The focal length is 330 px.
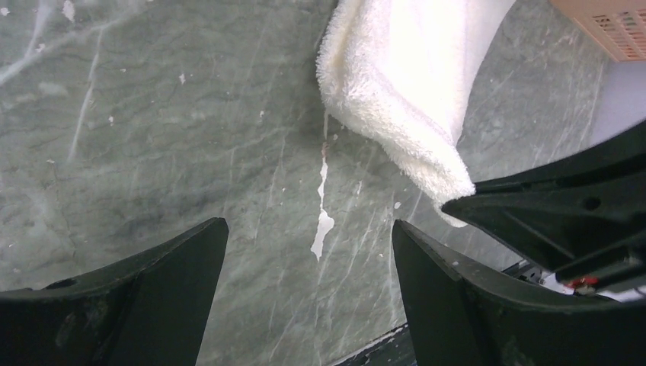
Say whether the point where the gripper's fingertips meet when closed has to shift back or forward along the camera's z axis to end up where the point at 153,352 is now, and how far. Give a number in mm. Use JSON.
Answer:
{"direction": "back", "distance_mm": 63}

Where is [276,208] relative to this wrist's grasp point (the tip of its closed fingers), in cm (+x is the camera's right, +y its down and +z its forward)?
(-2.3, -0.2, 6.6)

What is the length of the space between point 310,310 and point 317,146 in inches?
5.06

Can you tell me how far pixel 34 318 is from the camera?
0.051m

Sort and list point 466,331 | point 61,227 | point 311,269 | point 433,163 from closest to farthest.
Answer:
point 466,331 < point 61,227 < point 433,163 < point 311,269

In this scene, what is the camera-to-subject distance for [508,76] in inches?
14.00

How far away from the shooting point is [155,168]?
0.166 m

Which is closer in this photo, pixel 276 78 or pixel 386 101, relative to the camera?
pixel 386 101

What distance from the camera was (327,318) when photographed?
0.885ft

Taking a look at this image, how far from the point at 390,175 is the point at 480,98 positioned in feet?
0.465

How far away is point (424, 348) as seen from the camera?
0.341 ft

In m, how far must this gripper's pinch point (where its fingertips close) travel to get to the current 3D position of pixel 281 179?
0.069

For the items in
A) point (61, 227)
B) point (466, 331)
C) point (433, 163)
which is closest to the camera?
point (466, 331)

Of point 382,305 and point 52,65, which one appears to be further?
point 382,305

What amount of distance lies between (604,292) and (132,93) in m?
0.279

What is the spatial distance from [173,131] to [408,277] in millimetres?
132

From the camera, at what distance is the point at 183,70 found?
163 millimetres

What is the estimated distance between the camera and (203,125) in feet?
0.574

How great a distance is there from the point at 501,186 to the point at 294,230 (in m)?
0.137

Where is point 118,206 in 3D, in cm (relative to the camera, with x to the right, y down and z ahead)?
(-10.0, 1.0, 16.0)

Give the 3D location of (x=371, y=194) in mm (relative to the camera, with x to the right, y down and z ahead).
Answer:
(40, 7, 266)

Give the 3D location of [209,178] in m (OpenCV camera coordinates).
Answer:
(-0.063, -0.004, 0.184)

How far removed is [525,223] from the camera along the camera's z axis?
202 mm

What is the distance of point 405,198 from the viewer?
0.294m

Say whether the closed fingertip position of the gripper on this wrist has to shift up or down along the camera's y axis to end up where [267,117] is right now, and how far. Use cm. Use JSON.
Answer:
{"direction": "up", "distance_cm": 5.7}

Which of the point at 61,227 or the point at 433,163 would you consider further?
the point at 433,163
